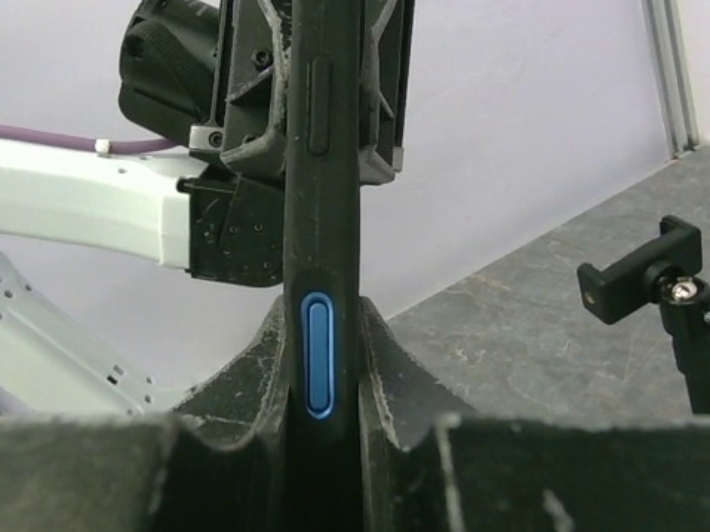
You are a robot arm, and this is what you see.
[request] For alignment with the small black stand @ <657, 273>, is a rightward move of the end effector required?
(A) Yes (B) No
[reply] A
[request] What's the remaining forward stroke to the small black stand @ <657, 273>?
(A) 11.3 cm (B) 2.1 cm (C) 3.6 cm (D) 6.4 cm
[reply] A
